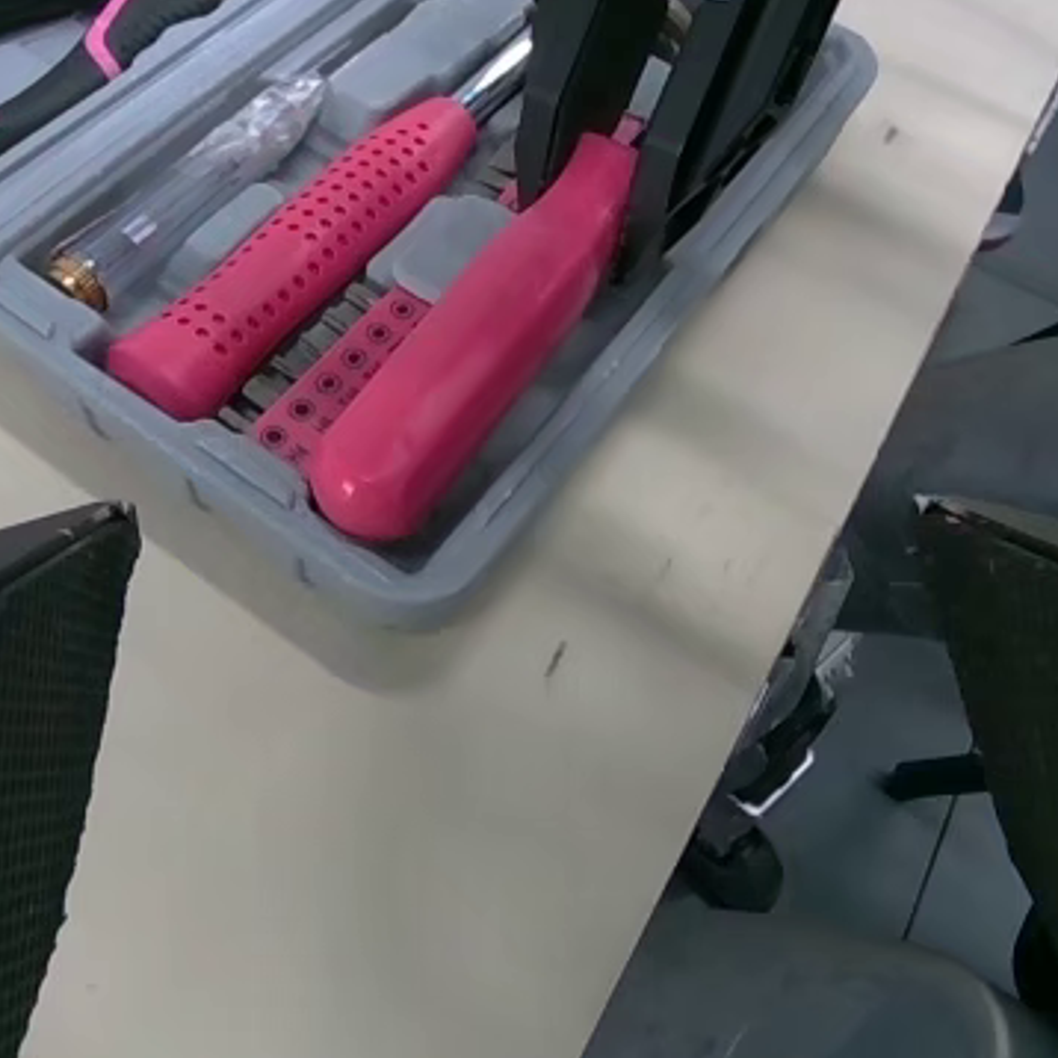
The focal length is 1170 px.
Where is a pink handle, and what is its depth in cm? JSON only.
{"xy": [429, 409], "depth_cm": 19.2}
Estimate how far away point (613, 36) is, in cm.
21.0
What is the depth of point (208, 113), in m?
0.25
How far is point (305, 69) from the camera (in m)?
0.27
